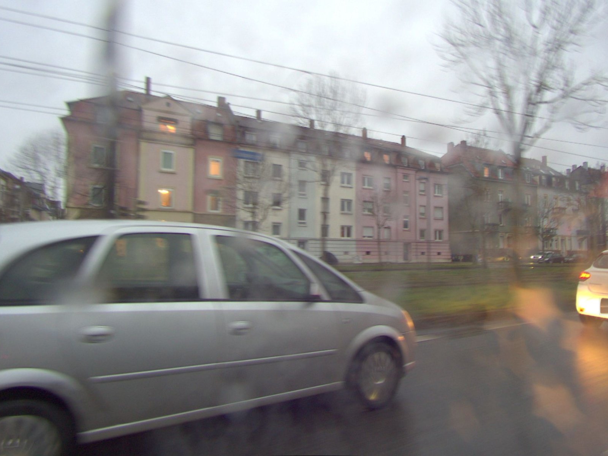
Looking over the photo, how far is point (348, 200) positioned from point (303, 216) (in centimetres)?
679

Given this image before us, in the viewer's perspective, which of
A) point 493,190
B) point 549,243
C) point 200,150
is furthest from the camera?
point 549,243

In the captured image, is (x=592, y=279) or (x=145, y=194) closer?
(x=592, y=279)

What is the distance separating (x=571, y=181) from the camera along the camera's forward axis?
32.2 m

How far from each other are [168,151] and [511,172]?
32.2 metres

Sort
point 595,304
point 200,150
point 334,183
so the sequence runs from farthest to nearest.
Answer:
point 334,183
point 200,150
point 595,304

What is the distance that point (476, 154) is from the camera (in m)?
25.7

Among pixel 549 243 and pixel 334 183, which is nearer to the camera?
pixel 334 183

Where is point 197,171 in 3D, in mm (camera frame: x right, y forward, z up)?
(-10697, 37825, 5396)

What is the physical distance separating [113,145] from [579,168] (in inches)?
1501

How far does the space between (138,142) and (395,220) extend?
30.9 m

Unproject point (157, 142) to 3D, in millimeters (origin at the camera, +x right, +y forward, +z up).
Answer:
(-13595, 35412, 7675)

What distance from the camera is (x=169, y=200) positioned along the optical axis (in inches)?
1402

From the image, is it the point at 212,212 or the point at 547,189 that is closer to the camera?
the point at 212,212

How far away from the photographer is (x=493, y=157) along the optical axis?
25.8 m

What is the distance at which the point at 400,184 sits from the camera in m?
48.9

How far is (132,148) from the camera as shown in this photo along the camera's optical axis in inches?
1396

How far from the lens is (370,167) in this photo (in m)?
47.1

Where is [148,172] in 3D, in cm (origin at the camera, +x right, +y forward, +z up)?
(-1427, 3495, 491)

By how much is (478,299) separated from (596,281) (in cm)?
254

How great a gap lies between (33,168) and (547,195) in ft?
231

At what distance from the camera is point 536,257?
49.5 m

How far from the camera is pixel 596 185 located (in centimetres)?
3099
